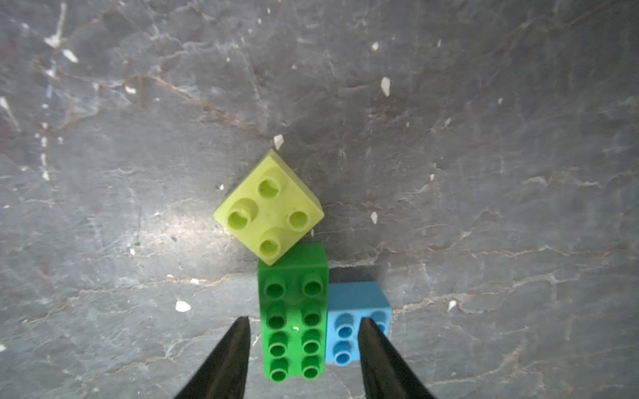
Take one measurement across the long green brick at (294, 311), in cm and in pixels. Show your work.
True size ≈ 3.0 cm
Edge pixels: (260, 314), (326, 310)
Size in the image = √((326 − 260)² + (314 − 310)²) = 66 px
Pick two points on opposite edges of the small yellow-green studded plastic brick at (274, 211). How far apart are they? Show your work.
True size ≈ 3.1 cm
Edge pixels: (241, 182), (302, 236)
Size in the image = √((302 − 241)² + (236 − 182)²) = 81 px
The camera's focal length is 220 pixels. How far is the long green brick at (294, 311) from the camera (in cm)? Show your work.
Distance = focal length × true size ÷ size in the image = 220 × 3.0 ÷ 66 = 10.0 cm
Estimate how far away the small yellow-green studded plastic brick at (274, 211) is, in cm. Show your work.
Distance = focal length × true size ÷ size in the image = 220 × 3.1 ÷ 81 = 8.4 cm
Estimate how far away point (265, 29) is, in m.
0.09
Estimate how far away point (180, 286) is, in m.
0.12
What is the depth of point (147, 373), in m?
0.13
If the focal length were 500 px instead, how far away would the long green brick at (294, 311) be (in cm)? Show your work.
Distance = focal length × true size ÷ size in the image = 500 × 3.0 ÷ 66 = 22.7 cm
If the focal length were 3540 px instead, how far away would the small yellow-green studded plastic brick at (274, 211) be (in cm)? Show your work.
Distance = focal length × true size ÷ size in the image = 3540 × 3.1 ÷ 81 = 135.5 cm
